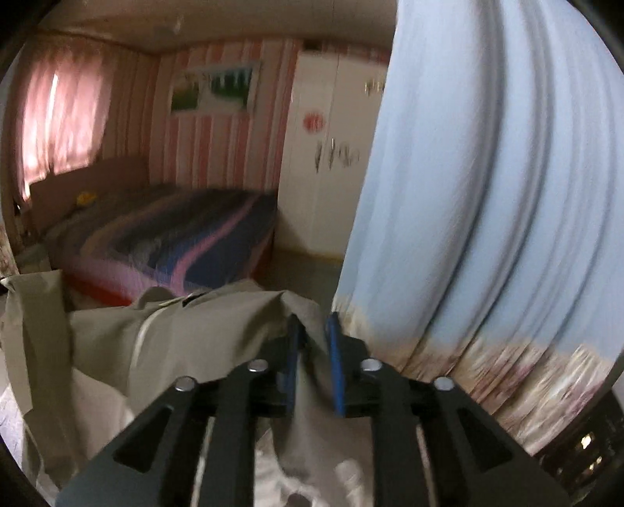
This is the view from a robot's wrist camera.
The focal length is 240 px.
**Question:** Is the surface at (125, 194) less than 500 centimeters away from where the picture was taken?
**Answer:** Yes.

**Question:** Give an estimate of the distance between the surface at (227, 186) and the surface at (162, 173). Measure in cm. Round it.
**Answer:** 109 centimeters.

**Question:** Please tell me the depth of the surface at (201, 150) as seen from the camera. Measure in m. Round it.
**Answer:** 2.69 meters.

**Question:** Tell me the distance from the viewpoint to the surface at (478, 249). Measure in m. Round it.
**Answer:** 0.23 meters.

